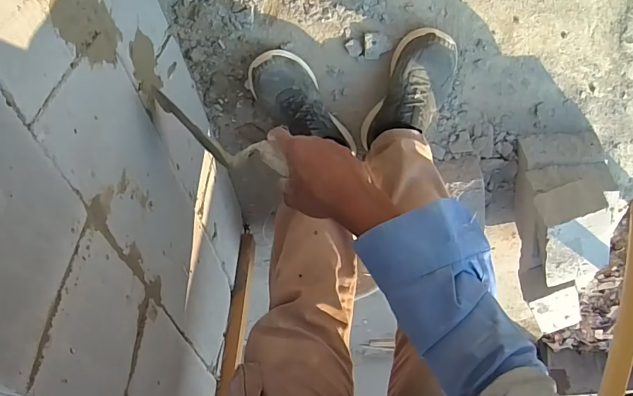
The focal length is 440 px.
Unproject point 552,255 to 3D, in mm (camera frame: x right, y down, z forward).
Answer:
(447, 76, 718)

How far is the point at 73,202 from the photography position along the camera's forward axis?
36.2 centimetres

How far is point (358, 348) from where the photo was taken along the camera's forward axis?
150.7 cm

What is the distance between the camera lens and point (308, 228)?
64.8 cm

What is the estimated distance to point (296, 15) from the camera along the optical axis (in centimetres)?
65.3

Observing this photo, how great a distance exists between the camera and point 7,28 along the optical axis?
27.9cm

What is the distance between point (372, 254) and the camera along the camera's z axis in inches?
16.19

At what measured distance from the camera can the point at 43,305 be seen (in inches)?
11.82

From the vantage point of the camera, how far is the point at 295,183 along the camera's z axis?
18.33 inches

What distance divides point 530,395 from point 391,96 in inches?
20.80

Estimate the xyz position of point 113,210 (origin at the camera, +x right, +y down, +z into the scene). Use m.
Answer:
(-0.220, 0.009, 0.437)

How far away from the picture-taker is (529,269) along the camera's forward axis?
0.893 metres

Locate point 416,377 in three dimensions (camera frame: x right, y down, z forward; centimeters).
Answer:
(13.0, 20.4, 48.1)
